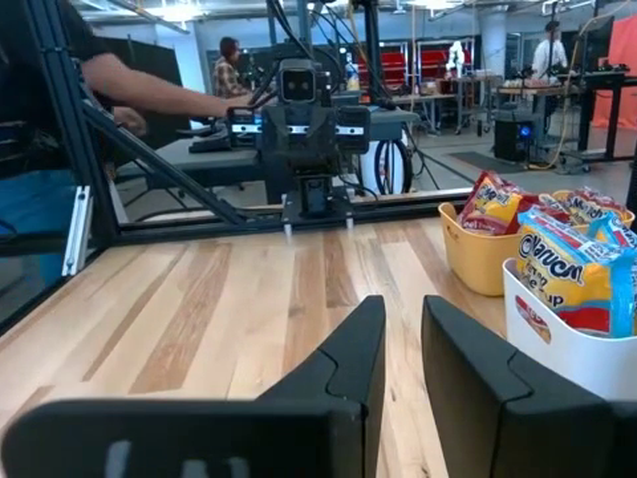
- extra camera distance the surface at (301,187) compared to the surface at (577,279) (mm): 487
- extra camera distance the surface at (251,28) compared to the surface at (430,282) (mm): 3401
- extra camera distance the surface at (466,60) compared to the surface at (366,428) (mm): 4241
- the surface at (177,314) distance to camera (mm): 521
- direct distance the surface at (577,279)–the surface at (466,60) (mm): 4650
